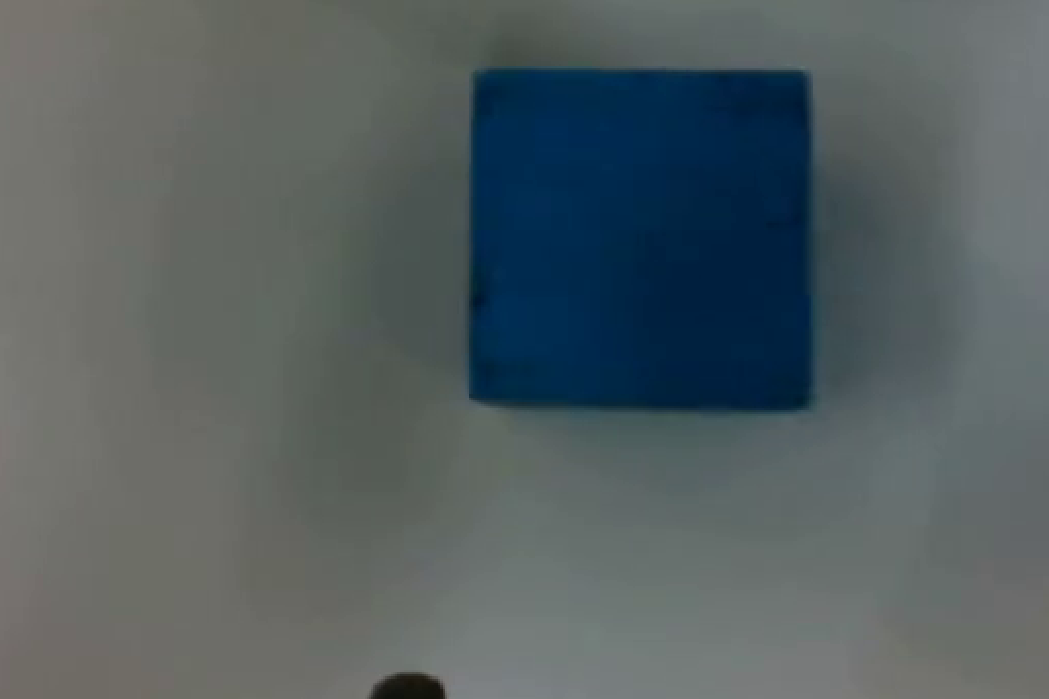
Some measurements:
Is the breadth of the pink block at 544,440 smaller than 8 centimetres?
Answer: pink block not visible
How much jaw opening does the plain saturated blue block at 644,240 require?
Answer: 4.8 centimetres
